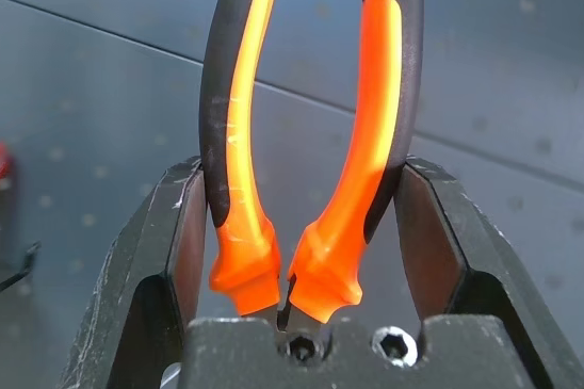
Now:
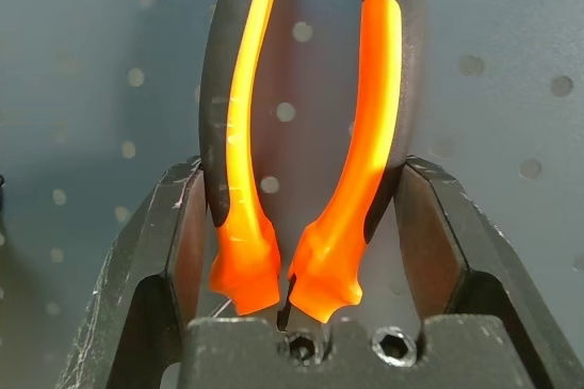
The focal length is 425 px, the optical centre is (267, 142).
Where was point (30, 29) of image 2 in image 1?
[79, 147]
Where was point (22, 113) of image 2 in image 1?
[62, 203]
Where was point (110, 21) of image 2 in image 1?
[136, 151]
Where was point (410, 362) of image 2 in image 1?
on the gripper
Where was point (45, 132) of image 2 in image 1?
[76, 219]
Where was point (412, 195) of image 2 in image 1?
on the gripper
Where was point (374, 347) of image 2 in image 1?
on the gripper
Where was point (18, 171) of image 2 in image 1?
[51, 243]
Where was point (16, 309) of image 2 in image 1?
[27, 350]
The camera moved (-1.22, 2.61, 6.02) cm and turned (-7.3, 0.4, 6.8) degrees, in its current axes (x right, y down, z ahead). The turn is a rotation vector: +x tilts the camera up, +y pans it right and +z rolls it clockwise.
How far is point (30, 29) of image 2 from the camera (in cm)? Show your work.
Match in image 1: (79, 147)
Lens distortion: small
With the camera's turn undone = (79, 147) rotated by (7.3, -0.4, -6.8) degrees = (74, 115)
Disparity in y = 115 - 29 = 86 px
Pixels from centre = 115 - 142 = -27 px
Depth = (focal length * move down - pixels from centre * move ahead) / disparity = (425 * 2.61 - (-27) * 6.02) / 86 = (1109.25 - (-162.54)) / 86 = 1271.79 / 86 = 14.8 cm
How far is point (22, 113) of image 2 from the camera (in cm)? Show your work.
Match in image 1: (62, 203)
Lens distortion: small
With the camera's turn undone = (62, 203) rotated by (7.3, -0.4, -6.8) degrees = (67, 172)
Disparity in y = 172 - 113 = 59 px
Pixels from centre = 172 - 142 = 30 px
Depth = (focal length * move down - pixels from centre * move ahead) / disparity = (425 * 2.61 - 30 * 6.02) / 59 = (1109.25 - 180.6) / 59 = 928.65 / 59 = 15.7 cm
